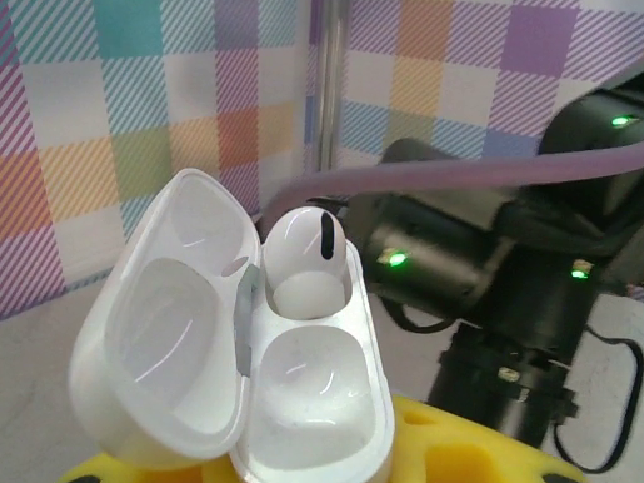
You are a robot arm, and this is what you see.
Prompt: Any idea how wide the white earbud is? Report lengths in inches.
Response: 0.6 in

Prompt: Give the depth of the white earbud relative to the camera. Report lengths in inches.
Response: 3.3 in

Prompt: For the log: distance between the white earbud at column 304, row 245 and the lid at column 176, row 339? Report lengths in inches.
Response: 1.2 in

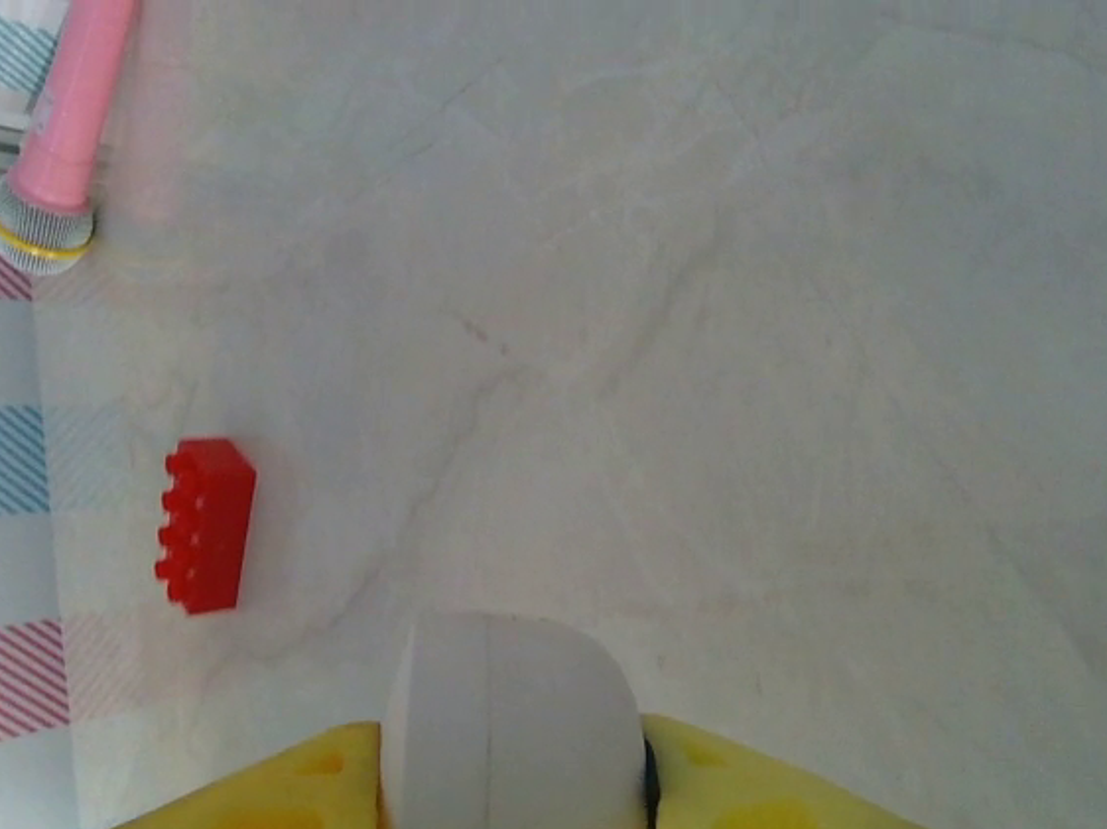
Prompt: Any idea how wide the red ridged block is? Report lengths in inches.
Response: 1.2 in

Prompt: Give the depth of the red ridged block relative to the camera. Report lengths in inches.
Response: 11.2 in

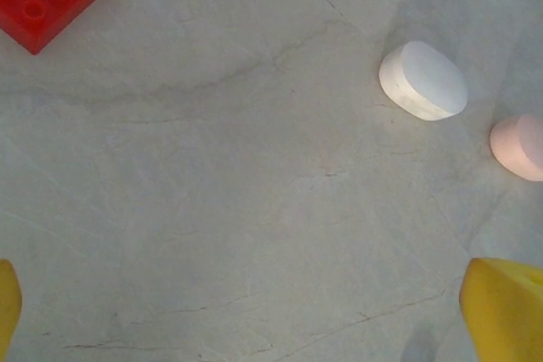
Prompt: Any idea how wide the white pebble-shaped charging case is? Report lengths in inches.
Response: 2.3 in

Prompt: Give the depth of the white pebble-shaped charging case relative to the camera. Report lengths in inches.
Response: 10.6 in

